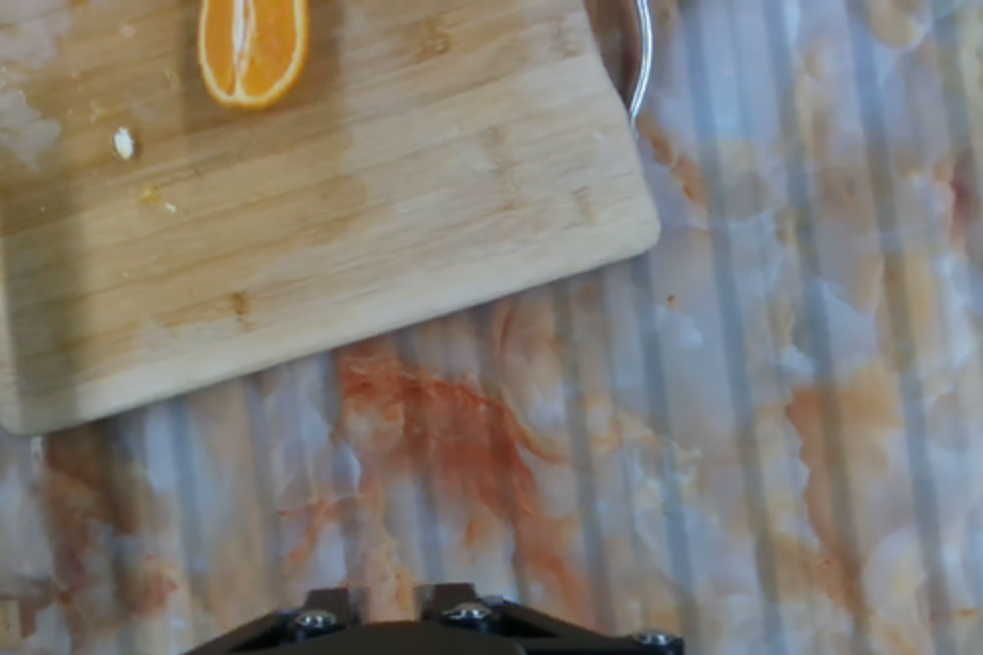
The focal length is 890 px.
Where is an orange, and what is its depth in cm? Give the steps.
Location: (250, 69)
Edge pixels: (199, 54), (305, 54)
Size in the image = 305 − 199 = 106 px
Actual size ≈ 4.9 cm
Distance from the camera = focal length × actual size / size in the image = 890 × 4.9 / 106 = 41.1 cm
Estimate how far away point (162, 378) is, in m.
0.434
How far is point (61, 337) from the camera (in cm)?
43.6
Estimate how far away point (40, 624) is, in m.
0.455
